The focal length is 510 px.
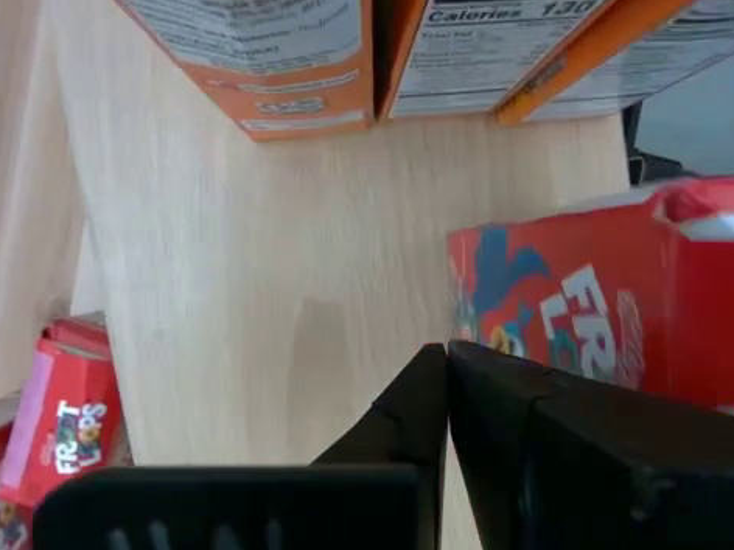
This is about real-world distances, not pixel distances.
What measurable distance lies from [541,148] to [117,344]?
16.8 centimetres

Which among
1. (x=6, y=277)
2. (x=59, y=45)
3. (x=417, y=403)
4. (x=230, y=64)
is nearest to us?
(x=417, y=403)

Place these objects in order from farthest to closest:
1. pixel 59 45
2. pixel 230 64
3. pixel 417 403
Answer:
pixel 59 45 → pixel 230 64 → pixel 417 403

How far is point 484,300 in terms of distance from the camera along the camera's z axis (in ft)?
0.484

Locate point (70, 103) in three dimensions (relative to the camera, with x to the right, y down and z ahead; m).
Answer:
(-0.100, -0.058, 0.175)

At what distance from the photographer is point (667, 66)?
0.416 ft

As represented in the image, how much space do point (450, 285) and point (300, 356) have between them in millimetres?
60

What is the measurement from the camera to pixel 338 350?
18.2cm

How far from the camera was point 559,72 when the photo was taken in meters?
0.134

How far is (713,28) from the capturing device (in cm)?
10.3

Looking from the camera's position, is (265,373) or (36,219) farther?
(36,219)

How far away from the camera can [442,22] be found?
3.87 inches

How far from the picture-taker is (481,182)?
0.605 feet

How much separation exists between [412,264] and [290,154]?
59 millimetres

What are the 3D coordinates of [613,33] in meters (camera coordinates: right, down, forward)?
(0.055, -0.053, 0.107)

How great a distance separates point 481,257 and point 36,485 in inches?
7.46

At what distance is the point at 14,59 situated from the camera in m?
0.319

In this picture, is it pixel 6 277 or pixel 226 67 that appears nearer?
pixel 226 67

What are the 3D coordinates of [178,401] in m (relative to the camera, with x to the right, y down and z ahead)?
(-0.066, 0.044, 0.180)

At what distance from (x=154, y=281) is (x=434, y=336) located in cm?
10.1

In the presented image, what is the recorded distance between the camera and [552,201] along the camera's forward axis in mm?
186

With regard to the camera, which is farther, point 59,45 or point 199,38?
point 59,45

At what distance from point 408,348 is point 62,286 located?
0.247 metres
